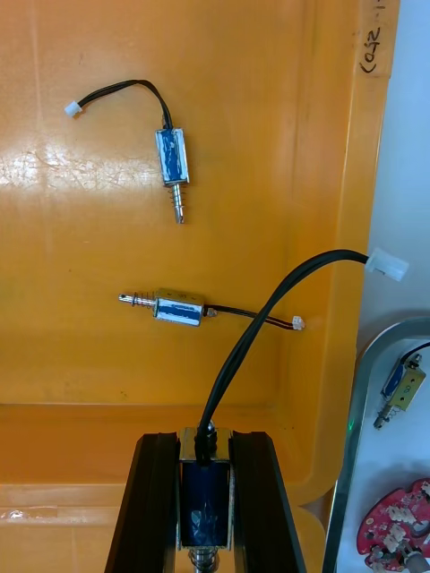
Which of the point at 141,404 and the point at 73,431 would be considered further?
the point at 141,404

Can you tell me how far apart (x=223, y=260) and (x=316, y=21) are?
140mm

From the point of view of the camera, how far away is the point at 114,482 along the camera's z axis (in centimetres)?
18.7

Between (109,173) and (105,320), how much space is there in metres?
0.094

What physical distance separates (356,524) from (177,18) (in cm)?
37.5

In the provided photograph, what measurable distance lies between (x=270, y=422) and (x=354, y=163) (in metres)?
0.171

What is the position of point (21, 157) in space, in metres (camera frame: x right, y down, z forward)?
(-0.111, -0.072, 0.208)

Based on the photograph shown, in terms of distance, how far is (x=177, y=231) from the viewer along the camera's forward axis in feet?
0.724

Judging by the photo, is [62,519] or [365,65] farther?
[62,519]

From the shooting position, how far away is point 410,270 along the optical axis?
0.232 m

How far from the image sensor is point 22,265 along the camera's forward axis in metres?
0.223

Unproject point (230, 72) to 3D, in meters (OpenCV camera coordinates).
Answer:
(0.014, -0.118, 0.201)

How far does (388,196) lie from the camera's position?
22.1cm

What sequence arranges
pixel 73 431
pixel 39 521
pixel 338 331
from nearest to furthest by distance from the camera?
1. pixel 338 331
2. pixel 39 521
3. pixel 73 431

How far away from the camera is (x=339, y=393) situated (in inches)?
6.94

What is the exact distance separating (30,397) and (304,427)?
18.5 cm

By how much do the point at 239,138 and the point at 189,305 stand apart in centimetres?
10.5

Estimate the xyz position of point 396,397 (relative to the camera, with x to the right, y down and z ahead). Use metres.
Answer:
(0.129, 0.081, 0.236)

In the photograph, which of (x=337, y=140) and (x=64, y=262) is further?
(x=64, y=262)

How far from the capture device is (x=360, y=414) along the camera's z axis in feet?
0.746

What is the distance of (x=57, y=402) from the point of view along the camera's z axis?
0.807ft

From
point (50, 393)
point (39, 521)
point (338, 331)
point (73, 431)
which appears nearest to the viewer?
point (338, 331)

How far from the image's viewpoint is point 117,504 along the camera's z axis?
0.620 ft
